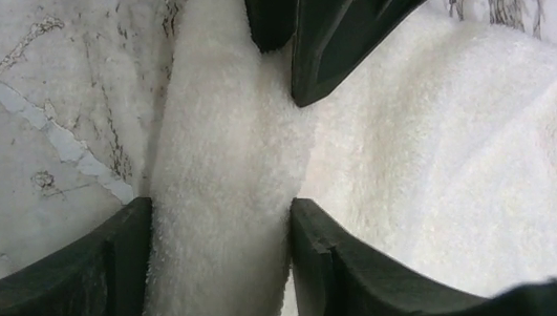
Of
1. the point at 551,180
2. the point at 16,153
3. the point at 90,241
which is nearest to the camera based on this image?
the point at 90,241

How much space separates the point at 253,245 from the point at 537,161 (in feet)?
0.544

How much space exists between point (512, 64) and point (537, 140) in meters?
0.043

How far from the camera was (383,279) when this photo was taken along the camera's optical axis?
82mm

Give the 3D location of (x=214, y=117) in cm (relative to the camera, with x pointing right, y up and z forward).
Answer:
(-2.2, 1.4, 15.3)

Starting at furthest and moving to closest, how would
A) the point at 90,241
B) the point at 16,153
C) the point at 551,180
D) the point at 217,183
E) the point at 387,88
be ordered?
the point at 551,180
the point at 387,88
the point at 217,183
the point at 16,153
the point at 90,241

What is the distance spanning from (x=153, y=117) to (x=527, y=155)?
0.606ft

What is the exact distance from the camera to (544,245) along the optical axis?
0.803ft

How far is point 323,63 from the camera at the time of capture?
0.445 ft

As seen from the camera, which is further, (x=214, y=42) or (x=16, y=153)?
(x=214, y=42)

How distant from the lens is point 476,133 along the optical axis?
21.3 centimetres

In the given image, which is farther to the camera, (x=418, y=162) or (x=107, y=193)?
(x=418, y=162)

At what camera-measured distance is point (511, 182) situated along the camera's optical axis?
0.230 metres

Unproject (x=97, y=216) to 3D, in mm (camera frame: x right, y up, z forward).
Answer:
(-59, -19, 143)

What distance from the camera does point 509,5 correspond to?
10.48 inches

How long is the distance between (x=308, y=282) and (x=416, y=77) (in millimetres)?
116

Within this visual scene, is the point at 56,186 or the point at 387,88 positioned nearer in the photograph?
the point at 56,186

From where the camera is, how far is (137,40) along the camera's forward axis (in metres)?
0.151

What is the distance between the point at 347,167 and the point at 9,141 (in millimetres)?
117

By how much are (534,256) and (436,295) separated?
0.656 feet

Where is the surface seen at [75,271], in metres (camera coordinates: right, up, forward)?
(-0.038, -0.021, 0.082)

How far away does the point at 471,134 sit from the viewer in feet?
0.692

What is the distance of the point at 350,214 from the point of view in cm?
17.6
